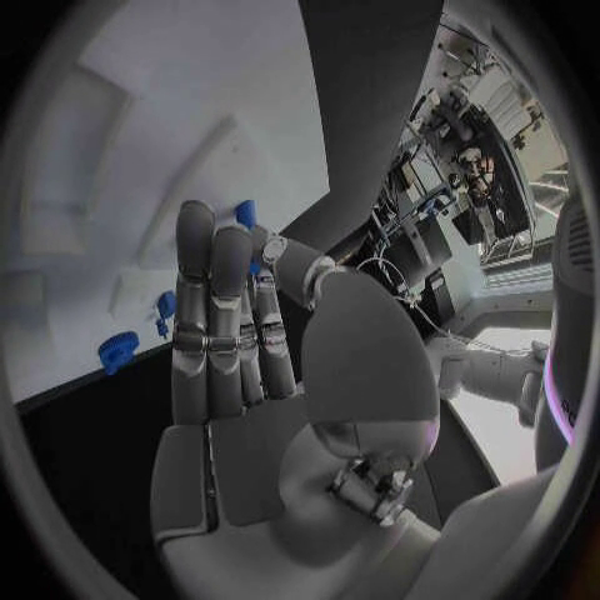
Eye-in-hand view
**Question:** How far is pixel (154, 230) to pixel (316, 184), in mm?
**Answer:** About 166mm

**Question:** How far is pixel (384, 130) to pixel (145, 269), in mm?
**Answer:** About 272mm

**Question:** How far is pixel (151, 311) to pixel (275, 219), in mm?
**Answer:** About 182mm

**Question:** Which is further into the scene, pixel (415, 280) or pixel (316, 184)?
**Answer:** Pixel (415, 280)

